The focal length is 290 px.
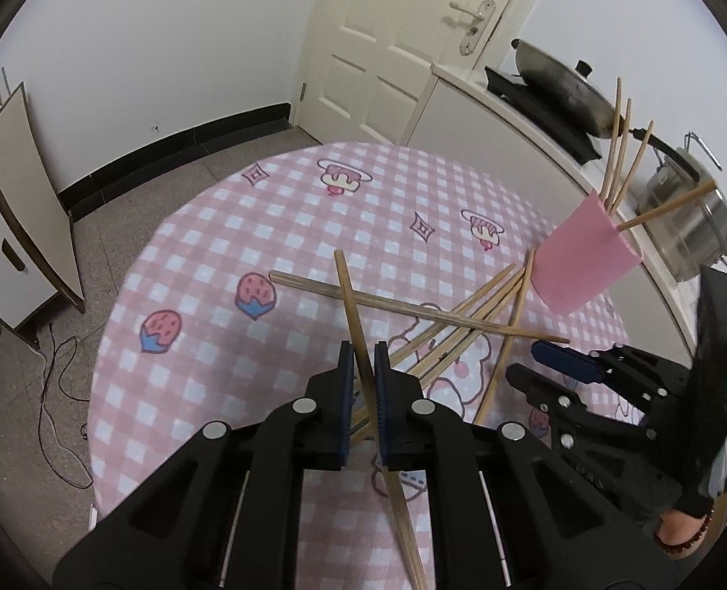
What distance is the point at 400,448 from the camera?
0.070 m

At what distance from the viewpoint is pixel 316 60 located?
1.100m

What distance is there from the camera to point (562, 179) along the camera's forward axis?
381mm

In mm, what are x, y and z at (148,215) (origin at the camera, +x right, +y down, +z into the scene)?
(-879, -306, 919)

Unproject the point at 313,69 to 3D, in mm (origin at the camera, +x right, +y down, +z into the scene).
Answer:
(-260, -1149, 1149)

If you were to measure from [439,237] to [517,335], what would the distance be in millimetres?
109

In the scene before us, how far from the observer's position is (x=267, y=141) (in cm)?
133.5

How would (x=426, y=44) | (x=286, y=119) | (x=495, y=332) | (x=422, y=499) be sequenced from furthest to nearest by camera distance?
(x=286, y=119)
(x=426, y=44)
(x=495, y=332)
(x=422, y=499)

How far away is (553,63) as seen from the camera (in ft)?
1.074

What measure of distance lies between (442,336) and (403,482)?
0.335 ft

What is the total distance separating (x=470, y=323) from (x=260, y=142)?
1.515m

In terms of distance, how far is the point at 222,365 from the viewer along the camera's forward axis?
5.75 inches

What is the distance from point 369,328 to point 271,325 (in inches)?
2.40

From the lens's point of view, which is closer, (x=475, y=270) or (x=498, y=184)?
(x=475, y=270)

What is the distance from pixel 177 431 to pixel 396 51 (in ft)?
4.185

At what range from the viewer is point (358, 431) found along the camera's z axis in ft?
0.487

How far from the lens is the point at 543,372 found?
0.208 metres

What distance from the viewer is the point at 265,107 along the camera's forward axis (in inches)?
51.06

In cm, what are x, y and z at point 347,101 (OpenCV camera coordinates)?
(-7.7, -90.5, 115.2)

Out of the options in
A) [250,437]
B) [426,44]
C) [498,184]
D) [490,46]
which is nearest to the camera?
[250,437]

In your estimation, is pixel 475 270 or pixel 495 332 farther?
pixel 475 270

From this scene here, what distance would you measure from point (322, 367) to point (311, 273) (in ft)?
0.212

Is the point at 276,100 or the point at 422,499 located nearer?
the point at 422,499
